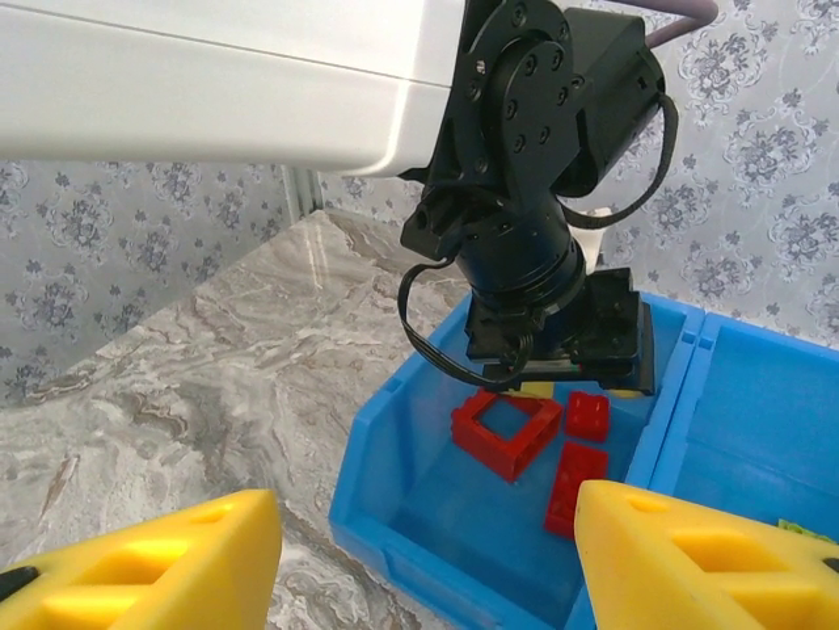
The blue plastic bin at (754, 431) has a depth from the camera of 36.3 centimetres.
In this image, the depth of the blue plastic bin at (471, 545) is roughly 34.0 centimetres.
